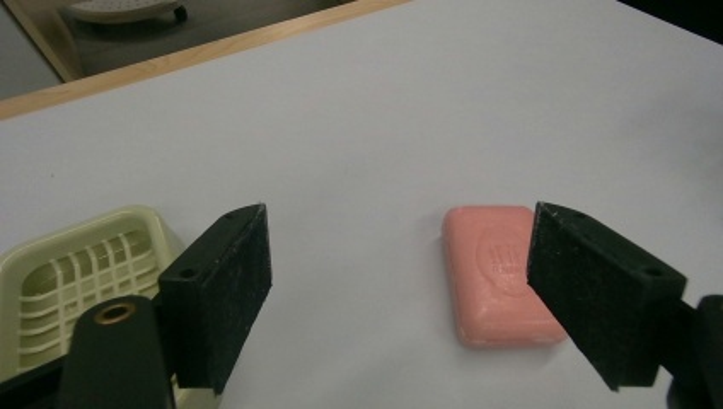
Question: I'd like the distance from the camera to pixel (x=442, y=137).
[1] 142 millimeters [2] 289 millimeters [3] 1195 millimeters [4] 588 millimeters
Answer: [2]

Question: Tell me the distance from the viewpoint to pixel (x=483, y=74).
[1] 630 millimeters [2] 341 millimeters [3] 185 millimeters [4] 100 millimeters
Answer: [2]

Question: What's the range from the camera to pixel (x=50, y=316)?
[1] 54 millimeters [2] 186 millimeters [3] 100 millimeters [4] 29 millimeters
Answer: [2]

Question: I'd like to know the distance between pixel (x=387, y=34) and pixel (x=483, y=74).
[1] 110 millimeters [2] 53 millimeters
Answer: [1]

